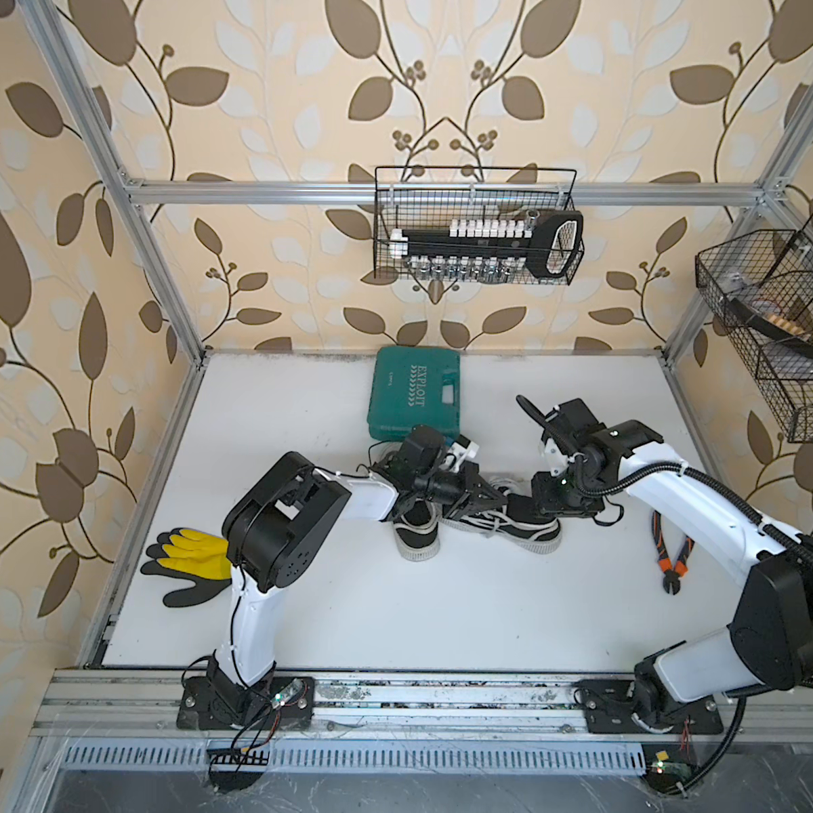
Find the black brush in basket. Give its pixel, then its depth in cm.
(768, 317), 76.6 cm
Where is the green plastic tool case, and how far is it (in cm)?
(414, 387), 109.2 cm
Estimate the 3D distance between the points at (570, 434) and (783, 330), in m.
0.39
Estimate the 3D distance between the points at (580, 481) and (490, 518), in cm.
22.1
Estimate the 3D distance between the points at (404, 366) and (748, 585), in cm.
80.1
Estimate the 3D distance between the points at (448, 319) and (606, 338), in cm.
39.9
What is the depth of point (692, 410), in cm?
118.0
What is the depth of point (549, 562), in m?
0.90
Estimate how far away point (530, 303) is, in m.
1.16
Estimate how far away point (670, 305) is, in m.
1.16
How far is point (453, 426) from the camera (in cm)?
103.4
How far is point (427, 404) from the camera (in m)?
1.08
